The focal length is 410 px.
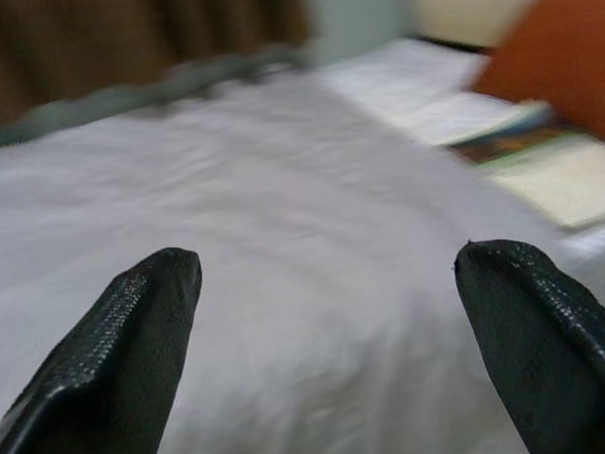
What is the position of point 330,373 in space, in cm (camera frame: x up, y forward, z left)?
(-14.7, 40.4, -2.8)

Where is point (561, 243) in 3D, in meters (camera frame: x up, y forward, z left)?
(-0.021, 0.509, -0.330)

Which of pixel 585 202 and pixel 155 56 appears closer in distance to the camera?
pixel 585 202

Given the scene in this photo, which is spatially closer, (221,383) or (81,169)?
(221,383)

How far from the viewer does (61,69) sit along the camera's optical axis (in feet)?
3.19

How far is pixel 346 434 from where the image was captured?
41.2cm

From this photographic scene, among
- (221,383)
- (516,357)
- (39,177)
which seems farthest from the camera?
(39,177)

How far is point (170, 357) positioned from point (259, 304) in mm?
358

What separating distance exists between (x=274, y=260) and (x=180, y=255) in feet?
1.29

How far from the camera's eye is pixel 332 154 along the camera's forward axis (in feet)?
2.54

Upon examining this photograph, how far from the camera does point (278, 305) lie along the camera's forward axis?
432 mm

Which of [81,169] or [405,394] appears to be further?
[81,169]

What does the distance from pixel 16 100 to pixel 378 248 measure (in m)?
0.97

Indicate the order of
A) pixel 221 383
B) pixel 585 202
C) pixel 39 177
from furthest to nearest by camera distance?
pixel 39 177 > pixel 585 202 > pixel 221 383

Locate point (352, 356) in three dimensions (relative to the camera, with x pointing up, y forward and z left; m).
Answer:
(-0.134, 0.416, -0.052)

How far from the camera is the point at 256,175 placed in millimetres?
762

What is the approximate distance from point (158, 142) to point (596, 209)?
2.787 ft

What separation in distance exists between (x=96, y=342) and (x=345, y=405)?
397mm

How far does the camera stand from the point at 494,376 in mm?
86

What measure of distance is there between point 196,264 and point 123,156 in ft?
2.95

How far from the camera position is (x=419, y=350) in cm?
45.0

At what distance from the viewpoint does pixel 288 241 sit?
1.667 ft

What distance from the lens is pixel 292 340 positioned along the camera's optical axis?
408 millimetres
